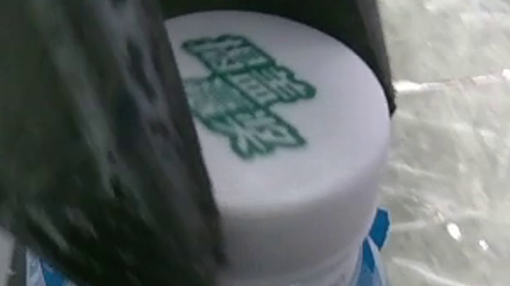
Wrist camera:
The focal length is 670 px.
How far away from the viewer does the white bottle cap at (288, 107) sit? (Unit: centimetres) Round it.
It's 6 cm away.
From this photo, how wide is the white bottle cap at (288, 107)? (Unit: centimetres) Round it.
Looks like 2 cm.
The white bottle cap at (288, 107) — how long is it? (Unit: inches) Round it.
I'd say 1 in.
